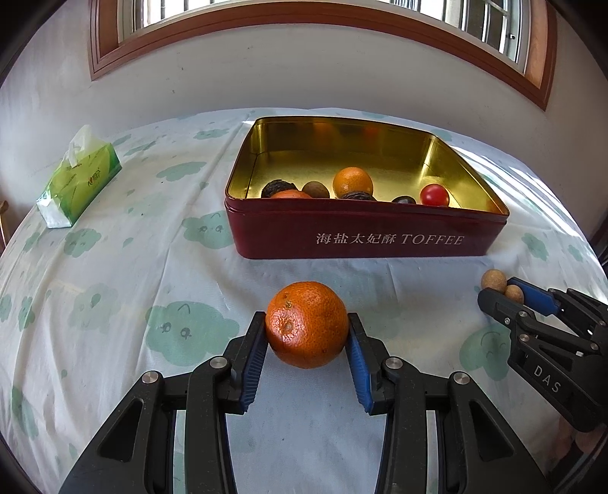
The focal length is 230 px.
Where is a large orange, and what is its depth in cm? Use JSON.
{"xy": [307, 319], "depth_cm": 9.7}
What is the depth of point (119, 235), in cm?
17.8
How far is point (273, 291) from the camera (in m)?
0.150
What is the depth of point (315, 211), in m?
0.137
